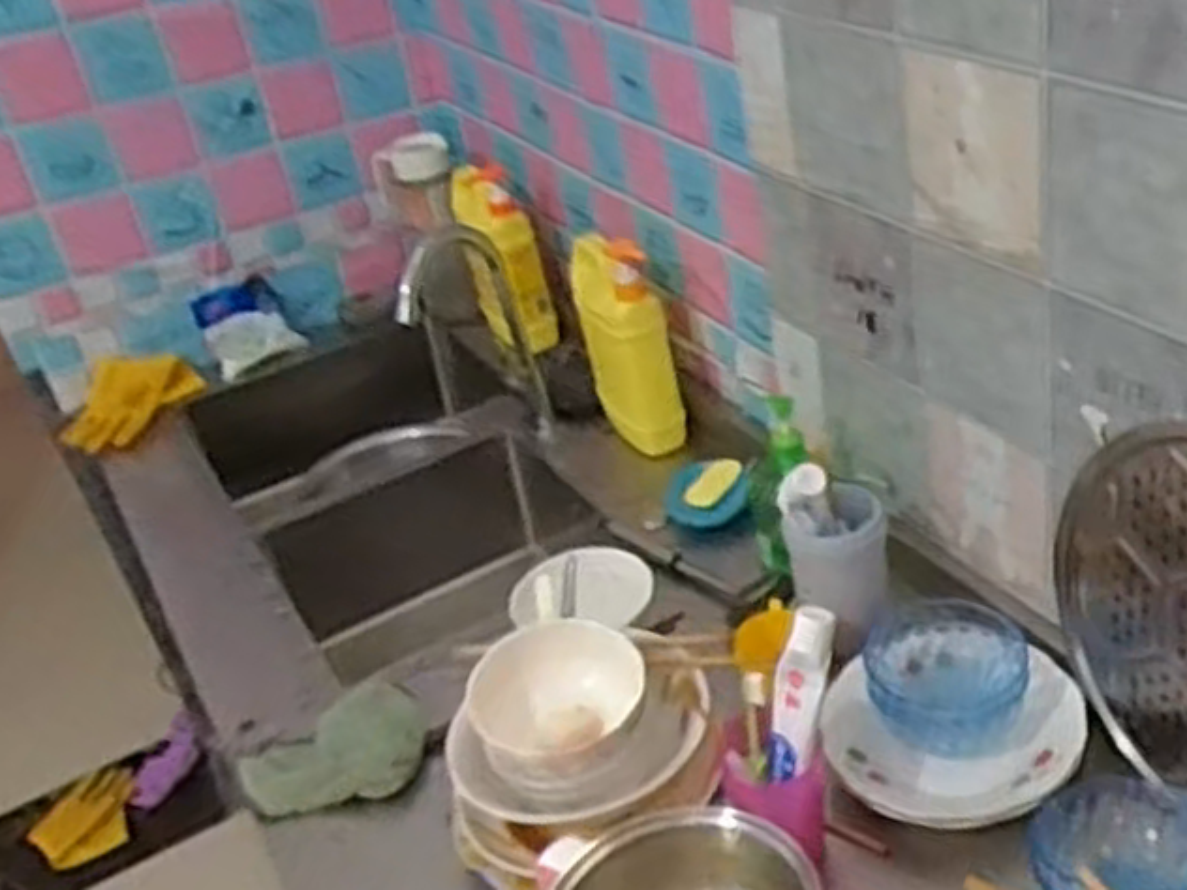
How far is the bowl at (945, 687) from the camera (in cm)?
102.0
